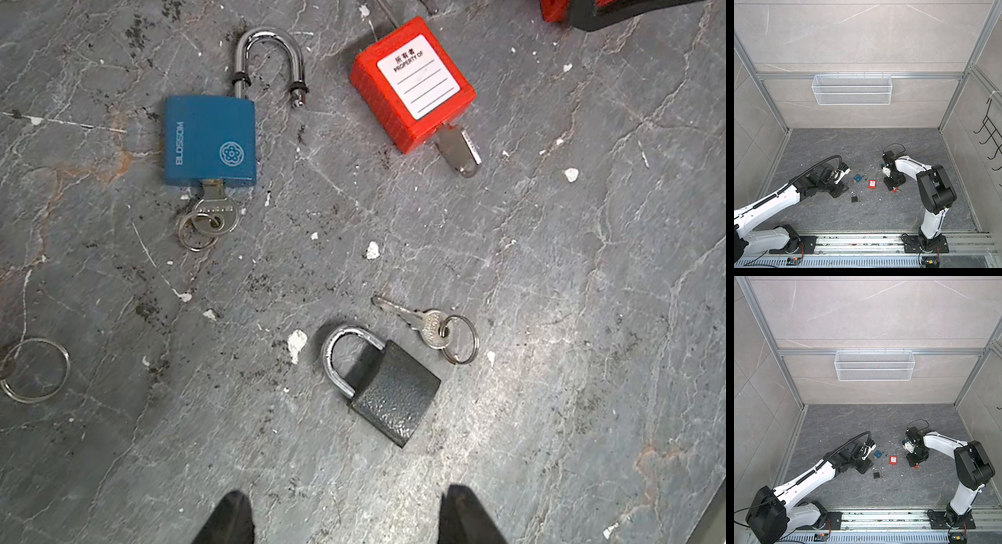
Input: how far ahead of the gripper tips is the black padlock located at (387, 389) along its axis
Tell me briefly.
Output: 10 cm forward.
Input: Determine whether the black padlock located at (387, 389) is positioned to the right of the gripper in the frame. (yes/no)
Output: yes
